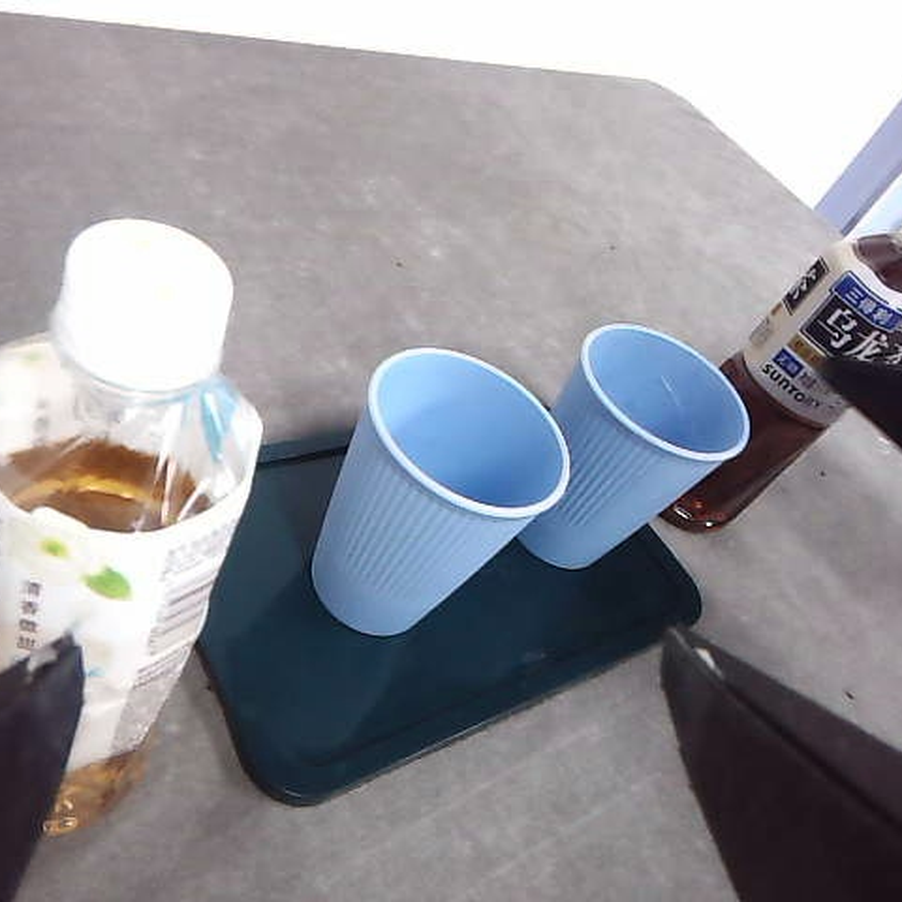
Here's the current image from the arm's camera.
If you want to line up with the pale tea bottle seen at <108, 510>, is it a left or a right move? left
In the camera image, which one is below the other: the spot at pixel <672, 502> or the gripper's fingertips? the gripper's fingertips
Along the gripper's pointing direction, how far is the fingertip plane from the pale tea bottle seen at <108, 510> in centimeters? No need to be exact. 5 centimetres
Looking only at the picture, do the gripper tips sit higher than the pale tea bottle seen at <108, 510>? no
